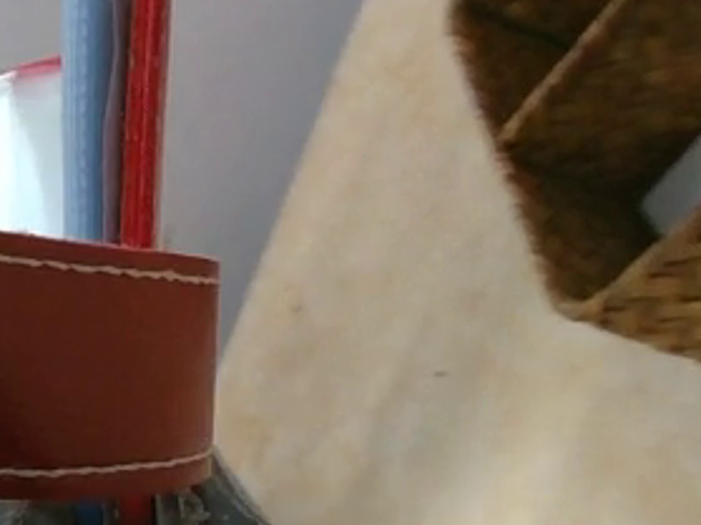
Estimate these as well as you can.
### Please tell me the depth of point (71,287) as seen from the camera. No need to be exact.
Approx. 9 cm.

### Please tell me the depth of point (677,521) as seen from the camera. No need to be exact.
Approx. 39 cm.

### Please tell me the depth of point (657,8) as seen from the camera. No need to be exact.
Approx. 38 cm.

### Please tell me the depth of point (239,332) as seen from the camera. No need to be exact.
Approx. 76 cm.

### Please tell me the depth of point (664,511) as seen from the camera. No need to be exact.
Approx. 40 cm.

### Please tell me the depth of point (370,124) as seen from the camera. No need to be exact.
Approx. 69 cm.

